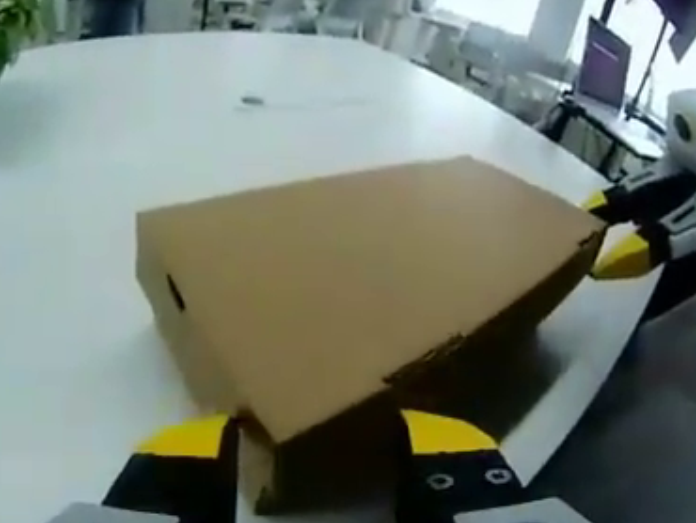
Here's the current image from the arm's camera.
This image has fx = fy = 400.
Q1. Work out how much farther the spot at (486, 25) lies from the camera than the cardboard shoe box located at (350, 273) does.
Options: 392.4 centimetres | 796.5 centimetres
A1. 392.4 centimetres

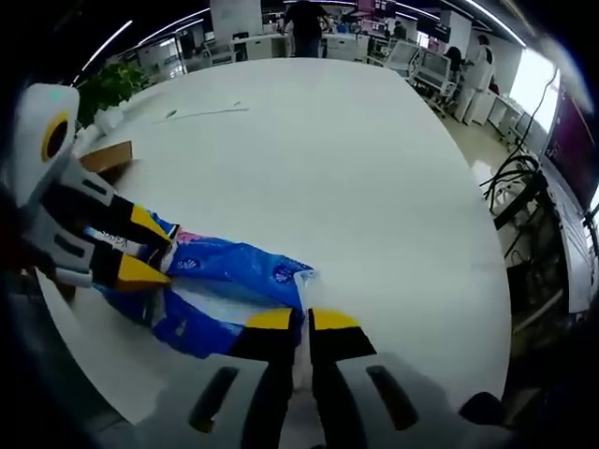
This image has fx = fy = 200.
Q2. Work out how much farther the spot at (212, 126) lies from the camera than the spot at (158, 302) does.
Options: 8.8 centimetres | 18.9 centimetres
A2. 18.9 centimetres

